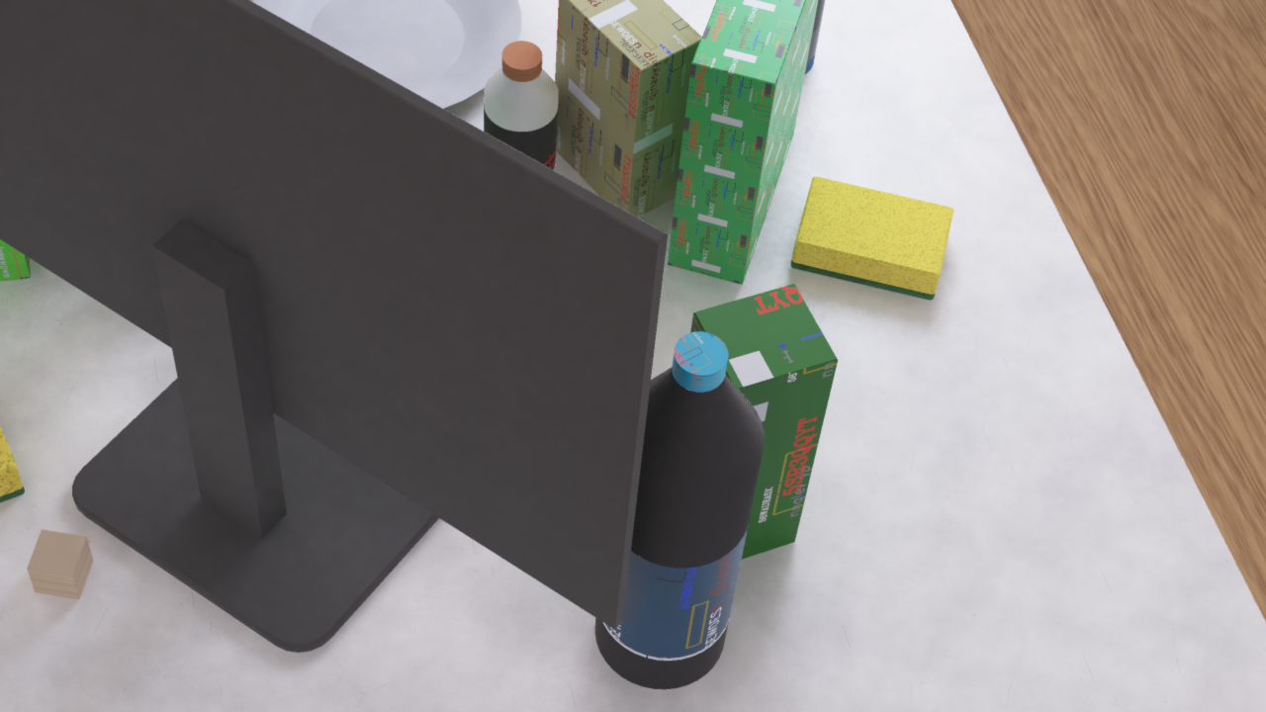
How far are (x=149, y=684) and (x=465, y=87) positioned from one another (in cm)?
56.0

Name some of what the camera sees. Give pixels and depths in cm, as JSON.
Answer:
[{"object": "sponge", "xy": [872, 237], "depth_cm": 156.3}, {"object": "bottle", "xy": [686, 520], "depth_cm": 119.0}]

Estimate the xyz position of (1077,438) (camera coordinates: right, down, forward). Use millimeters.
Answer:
(324, 60, 1500)

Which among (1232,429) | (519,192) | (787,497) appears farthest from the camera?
(1232,429)

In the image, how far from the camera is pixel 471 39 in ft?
5.571

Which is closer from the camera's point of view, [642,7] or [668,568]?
[668,568]

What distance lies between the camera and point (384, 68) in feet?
5.494

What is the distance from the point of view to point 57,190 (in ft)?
4.212

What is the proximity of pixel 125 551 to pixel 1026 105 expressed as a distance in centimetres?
185.8

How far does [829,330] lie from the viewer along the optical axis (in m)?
1.546

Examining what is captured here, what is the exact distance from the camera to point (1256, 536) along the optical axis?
8.272 feet

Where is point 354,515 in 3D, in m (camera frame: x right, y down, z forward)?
(-0.191, 0.110, 1.410)

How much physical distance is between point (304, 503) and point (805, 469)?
0.346 m

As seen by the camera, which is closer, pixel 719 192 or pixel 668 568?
pixel 668 568

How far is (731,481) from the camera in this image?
1174mm

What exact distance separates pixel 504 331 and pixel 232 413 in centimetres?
28.0

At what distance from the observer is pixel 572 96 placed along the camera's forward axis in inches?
61.74

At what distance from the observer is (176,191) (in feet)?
3.910
